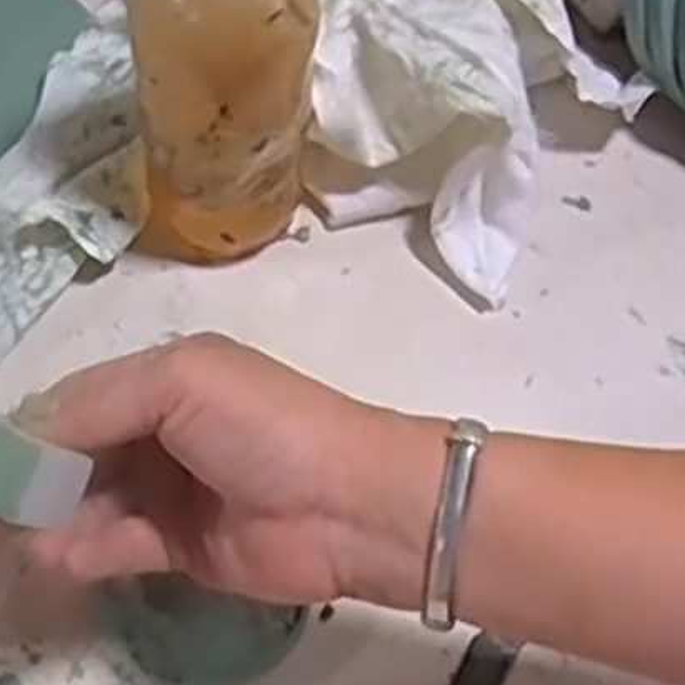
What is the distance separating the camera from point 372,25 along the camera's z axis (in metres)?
0.480

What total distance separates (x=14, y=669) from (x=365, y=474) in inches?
7.70

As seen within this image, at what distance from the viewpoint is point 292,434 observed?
0.334m

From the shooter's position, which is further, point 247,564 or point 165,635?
point 165,635

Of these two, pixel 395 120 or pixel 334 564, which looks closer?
pixel 334 564

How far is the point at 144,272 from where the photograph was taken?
51.9cm

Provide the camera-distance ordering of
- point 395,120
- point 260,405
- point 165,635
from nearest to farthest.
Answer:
point 260,405, point 165,635, point 395,120

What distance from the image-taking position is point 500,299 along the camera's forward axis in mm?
527

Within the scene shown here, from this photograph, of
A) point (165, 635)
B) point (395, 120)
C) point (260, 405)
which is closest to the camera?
point (260, 405)

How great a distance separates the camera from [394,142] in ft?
1.676

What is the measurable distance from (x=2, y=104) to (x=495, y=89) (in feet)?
0.801

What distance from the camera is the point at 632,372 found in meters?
0.520

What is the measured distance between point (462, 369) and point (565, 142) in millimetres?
142

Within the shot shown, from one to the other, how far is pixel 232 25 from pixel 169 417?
147mm

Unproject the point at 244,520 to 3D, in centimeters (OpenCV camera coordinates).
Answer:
(-3.0, 5.3, 34.9)

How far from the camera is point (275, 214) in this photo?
50.6 centimetres

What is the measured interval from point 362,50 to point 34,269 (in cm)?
17.1

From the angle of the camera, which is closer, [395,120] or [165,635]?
[165,635]

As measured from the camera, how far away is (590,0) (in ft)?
1.940

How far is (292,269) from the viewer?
530 mm

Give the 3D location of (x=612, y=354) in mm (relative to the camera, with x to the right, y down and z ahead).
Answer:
(118, 4, 522)

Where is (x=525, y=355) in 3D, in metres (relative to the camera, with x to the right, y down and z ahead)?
(0.080, 0.005, 0.517)

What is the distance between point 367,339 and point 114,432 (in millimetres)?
192
